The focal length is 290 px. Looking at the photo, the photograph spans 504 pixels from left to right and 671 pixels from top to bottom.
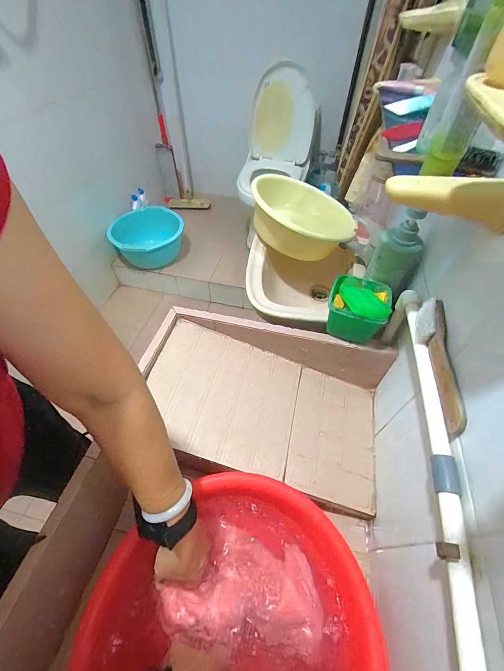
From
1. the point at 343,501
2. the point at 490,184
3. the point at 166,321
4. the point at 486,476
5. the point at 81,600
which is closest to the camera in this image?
the point at 486,476

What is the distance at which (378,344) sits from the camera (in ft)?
1.925

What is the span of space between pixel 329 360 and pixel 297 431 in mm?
168

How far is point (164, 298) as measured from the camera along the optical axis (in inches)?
70.22

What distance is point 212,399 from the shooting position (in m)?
0.577

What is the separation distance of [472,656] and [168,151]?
92.11 inches

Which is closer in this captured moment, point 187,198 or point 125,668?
point 125,668

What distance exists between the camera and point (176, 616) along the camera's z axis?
408 mm

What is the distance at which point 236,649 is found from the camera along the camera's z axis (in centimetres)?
39.6

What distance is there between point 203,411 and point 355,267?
0.577 metres

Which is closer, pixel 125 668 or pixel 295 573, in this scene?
pixel 125 668

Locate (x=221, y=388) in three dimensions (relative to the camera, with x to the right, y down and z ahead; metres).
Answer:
(-0.063, 0.110, 0.595)

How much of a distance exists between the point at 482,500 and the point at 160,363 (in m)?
0.517

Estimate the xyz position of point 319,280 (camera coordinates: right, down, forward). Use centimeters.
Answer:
(21.4, -17.5, 91.2)

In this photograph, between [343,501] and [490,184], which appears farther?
[343,501]

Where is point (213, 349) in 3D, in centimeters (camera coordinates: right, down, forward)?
(-8.5, 3.0, 63.5)

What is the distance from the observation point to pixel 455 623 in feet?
0.850

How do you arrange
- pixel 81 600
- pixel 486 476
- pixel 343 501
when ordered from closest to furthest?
pixel 486 476 < pixel 81 600 < pixel 343 501

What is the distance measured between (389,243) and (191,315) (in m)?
0.425

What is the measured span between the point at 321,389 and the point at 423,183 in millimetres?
434

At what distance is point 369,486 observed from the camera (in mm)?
553

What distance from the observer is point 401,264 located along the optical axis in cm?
55.2

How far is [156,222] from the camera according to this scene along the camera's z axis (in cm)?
173.4
